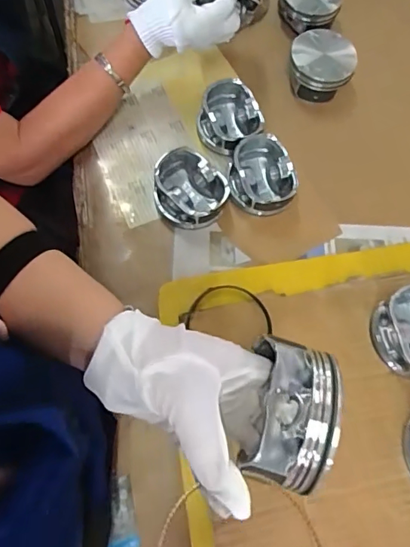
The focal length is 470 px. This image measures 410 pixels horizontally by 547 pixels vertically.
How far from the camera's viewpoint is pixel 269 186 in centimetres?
55.8

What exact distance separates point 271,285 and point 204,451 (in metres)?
0.274

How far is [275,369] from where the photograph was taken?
31.4 cm

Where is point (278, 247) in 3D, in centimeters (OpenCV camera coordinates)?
(8.6, -3.4, 55.9)

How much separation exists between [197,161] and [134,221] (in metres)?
0.101

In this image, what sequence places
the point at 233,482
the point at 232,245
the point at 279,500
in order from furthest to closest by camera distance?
1. the point at 232,245
2. the point at 279,500
3. the point at 233,482

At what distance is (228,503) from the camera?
11.03 inches

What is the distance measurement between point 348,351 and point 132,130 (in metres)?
0.357

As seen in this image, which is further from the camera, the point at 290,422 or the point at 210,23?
the point at 210,23

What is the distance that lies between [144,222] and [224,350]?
26.9 centimetres

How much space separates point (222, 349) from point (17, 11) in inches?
22.35

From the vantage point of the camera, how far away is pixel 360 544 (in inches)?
18.42

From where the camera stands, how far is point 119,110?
22.83 inches

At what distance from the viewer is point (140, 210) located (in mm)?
547

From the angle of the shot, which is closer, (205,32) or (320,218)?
(205,32)

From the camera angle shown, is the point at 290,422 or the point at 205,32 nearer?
the point at 290,422

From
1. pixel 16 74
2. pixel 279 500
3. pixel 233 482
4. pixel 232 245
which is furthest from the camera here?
pixel 16 74

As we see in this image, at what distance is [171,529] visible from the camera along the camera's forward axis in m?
0.458

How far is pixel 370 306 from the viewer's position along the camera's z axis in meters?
0.528

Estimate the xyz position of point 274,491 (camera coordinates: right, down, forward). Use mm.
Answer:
(61, 189, 467)

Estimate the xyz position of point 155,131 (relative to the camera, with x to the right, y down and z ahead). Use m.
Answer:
(-0.064, -0.184, 0.584)

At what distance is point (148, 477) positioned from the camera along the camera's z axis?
0.479 meters

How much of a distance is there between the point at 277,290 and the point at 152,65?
0.352m
